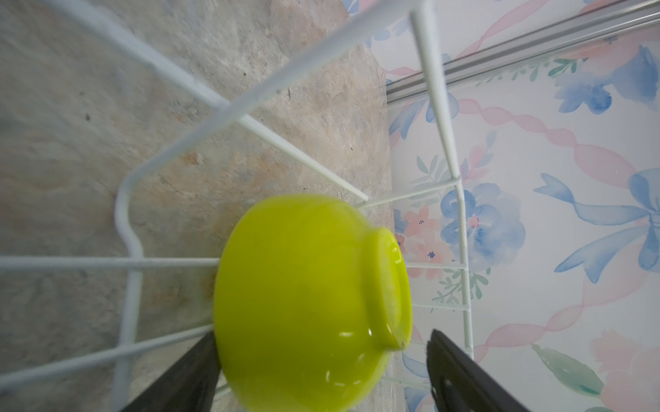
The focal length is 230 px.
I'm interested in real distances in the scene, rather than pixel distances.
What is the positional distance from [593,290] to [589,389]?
147 mm

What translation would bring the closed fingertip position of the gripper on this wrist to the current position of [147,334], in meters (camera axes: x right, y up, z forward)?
(-0.074, 0.003, 0.003)

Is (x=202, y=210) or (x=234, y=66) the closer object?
(x=202, y=210)

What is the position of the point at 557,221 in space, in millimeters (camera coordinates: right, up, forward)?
(393, -15, 387)

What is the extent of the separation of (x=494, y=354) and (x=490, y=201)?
0.872ft

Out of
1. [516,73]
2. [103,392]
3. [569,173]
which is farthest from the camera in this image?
[516,73]

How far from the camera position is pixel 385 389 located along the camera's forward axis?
350mm

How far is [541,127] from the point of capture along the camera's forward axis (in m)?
0.401

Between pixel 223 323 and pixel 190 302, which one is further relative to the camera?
pixel 190 302

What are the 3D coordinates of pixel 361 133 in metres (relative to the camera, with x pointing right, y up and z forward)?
(0.052, 0.104, 0.326)

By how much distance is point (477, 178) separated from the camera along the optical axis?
1.466 feet

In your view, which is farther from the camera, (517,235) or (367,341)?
(517,235)

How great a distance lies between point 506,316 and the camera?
420 millimetres

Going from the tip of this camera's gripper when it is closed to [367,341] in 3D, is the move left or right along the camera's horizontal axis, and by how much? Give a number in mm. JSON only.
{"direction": "right", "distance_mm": 17}

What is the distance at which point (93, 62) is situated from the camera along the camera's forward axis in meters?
0.088

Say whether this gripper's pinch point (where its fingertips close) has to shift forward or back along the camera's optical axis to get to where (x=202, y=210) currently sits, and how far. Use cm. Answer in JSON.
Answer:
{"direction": "forward", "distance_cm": 2.7}

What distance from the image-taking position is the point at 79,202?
0.082 metres

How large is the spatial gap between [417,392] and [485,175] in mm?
446

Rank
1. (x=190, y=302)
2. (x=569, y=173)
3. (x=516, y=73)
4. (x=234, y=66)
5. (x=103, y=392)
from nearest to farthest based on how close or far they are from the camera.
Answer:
(x=103, y=392)
(x=190, y=302)
(x=234, y=66)
(x=569, y=173)
(x=516, y=73)

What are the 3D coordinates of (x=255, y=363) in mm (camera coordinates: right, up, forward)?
(-26, -54, 87)

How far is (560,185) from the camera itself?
1.268 ft

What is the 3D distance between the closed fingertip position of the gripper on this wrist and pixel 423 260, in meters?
0.458

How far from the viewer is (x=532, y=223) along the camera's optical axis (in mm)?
404

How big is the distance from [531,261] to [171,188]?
53.4 cm

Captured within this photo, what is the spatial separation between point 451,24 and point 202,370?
49.5 cm

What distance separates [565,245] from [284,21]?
515 millimetres

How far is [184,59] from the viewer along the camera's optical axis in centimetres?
11.7
